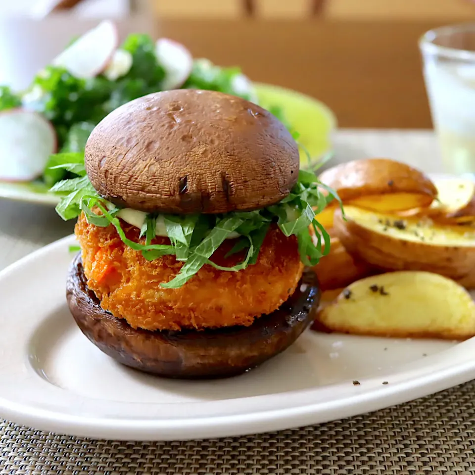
The roasted potato wedge at <380, 185> and the green leafy garnish at <208, 228> differ in depth, and the closer of them is the green leafy garnish.
Relative to the camera, the mushroom burger sits at a depth of 0.326 meters.
As far as I can tell, the fried croquette patty is 0.324 meters from the camera.
In the real scene, the brown mushroom cap at <192, 154> and point <226, 323> are separated by 0.061 meters, point to point.
Of point <340, 231> and point <226, 323>, nearest the camera position is point <226, 323>.
The depth of the brown mushroom cap at <192, 154> is 0.320 meters.
Between the mushroom burger at <193, 236> and the roasted potato wedge at <380, 185>, the distance is 0.103 meters.
